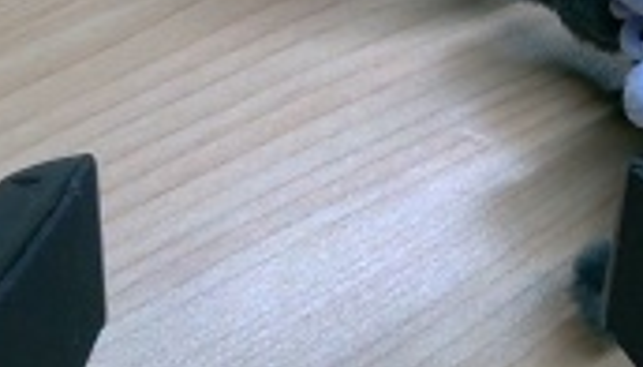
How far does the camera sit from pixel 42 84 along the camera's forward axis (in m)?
0.178

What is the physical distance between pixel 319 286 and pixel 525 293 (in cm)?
3.9

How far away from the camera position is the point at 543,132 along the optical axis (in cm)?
17.9

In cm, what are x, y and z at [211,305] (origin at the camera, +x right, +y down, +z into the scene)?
(-2.0, 2.2, 14.8)

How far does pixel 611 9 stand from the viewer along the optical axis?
0.532 feet

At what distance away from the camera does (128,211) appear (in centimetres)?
15.9

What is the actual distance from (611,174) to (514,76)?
1.26 inches

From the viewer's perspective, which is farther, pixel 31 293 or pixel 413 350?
pixel 413 350

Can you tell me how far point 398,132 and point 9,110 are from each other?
8.4 cm

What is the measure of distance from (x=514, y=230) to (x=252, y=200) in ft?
0.172

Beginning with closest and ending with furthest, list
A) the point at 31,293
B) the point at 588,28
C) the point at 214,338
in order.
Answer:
1. the point at 31,293
2. the point at 214,338
3. the point at 588,28

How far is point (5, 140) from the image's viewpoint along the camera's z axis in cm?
16.7

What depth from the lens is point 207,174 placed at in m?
0.166

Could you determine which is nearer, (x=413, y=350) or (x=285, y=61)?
(x=413, y=350)

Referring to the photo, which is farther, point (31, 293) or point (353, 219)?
point (353, 219)

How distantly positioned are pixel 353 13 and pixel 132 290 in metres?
0.090

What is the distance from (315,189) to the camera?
166 mm

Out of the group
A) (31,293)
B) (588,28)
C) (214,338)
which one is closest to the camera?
(31,293)

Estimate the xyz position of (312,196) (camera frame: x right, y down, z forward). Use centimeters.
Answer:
(-0.2, 0.3, 16.5)

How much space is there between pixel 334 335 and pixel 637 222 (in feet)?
0.220

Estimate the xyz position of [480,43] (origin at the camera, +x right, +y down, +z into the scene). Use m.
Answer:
(0.038, -0.034, 0.196)

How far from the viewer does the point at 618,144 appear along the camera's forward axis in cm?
17.9

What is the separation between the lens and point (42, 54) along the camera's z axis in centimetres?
18.4
